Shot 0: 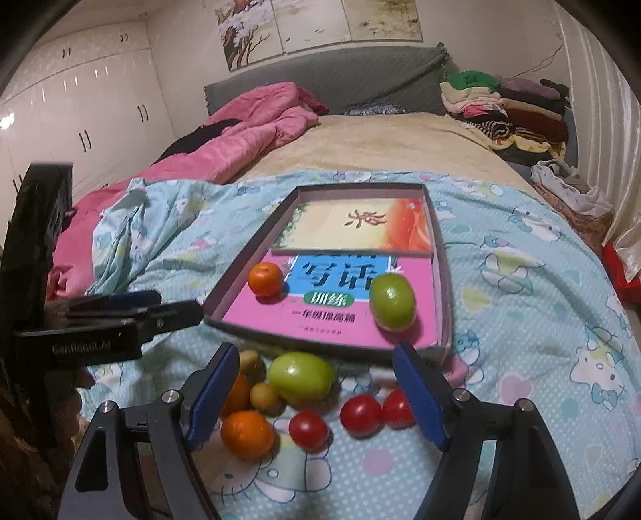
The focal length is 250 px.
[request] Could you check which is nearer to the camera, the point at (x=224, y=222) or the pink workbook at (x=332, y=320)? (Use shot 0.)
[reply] pink workbook at (x=332, y=320)
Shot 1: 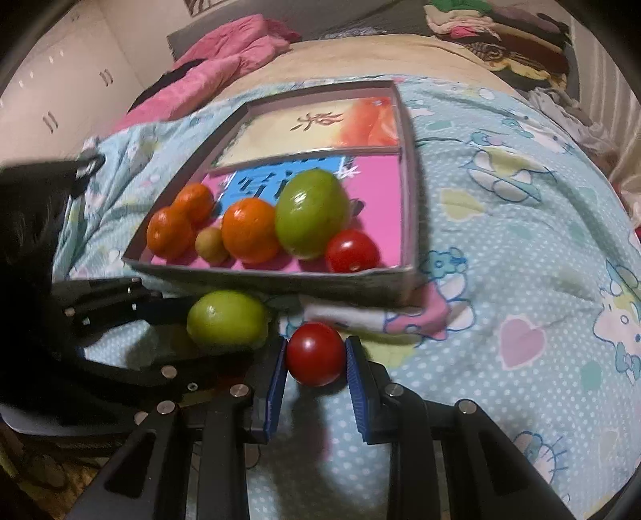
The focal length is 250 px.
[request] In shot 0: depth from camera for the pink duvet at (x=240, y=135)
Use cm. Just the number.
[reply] 76.1
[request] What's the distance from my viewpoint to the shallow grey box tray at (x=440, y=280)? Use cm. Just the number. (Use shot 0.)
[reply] 21.7
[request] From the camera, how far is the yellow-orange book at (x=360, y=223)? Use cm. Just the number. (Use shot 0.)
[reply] 32.3
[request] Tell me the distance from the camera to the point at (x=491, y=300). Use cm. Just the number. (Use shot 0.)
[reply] 20.6
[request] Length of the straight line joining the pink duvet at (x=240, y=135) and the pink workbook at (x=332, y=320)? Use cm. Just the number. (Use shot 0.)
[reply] 83.7
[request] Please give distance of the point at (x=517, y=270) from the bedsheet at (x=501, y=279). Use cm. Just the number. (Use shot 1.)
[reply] 1.9
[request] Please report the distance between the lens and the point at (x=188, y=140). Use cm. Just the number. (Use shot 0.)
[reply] 120.9
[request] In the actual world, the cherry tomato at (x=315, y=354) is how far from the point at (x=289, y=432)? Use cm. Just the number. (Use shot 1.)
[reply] 5.0
